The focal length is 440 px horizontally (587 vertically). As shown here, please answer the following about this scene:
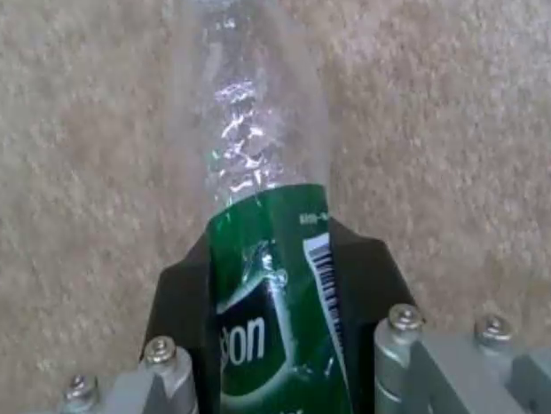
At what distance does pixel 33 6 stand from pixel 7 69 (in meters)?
0.023

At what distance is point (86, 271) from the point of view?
0.146m

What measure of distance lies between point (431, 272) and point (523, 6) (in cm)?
9.8

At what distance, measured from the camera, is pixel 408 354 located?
0.085 m

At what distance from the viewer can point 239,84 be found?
119 mm

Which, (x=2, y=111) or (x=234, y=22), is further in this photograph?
(x=2, y=111)

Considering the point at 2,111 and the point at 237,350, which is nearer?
the point at 237,350

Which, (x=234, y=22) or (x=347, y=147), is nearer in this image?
(x=234, y=22)

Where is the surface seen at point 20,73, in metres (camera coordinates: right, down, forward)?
(-0.098, -0.039, 0.159)

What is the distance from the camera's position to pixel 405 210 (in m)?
0.162

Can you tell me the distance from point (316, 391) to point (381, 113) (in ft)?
0.322

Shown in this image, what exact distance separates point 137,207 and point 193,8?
57mm

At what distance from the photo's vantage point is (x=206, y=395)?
91 millimetres

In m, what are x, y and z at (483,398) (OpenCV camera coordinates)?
(0.031, 0.022, 0.069)

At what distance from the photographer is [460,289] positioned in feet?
0.517

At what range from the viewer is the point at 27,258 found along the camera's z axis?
0.145 meters

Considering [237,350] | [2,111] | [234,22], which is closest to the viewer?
[237,350]

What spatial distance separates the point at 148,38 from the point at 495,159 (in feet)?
0.453

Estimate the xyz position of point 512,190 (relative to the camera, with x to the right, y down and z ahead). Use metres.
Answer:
(0.088, -0.005, 0.168)

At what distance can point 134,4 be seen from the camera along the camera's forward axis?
0.557 feet

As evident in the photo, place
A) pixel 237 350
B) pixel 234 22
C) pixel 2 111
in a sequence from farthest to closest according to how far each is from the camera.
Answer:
1. pixel 2 111
2. pixel 234 22
3. pixel 237 350

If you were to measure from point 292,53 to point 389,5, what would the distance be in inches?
2.89

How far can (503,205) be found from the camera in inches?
6.55
